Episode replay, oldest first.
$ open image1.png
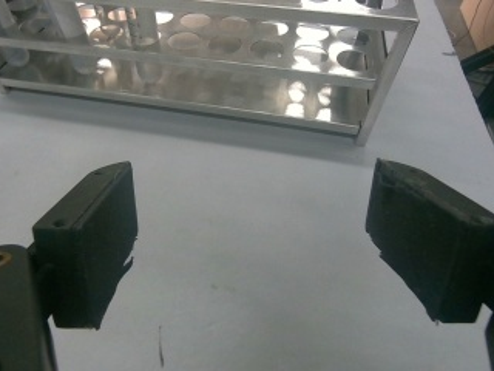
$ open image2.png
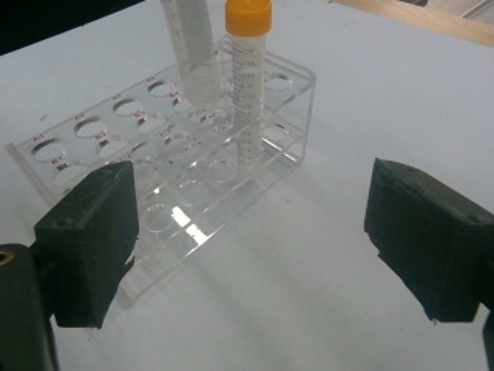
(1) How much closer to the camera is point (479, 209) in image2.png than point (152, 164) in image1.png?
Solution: 10.8 cm
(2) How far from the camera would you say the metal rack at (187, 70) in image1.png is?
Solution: 19.3 cm
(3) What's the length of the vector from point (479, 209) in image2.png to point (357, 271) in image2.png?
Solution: 12.7 cm
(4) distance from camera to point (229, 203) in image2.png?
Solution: 22.7 cm
